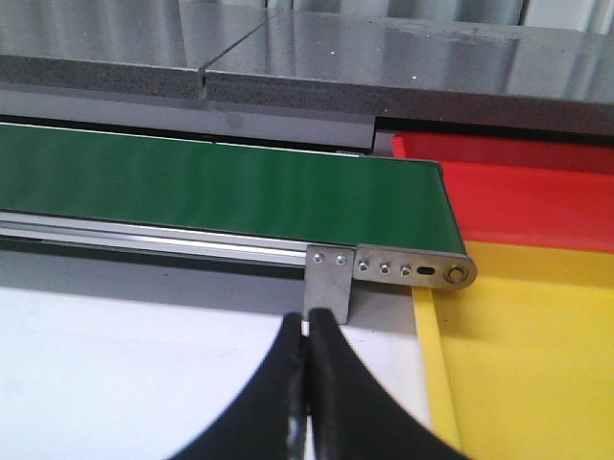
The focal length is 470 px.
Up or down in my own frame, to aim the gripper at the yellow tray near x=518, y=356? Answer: down
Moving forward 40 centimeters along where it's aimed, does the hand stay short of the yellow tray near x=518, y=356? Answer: no
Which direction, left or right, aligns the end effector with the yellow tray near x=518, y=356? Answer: right
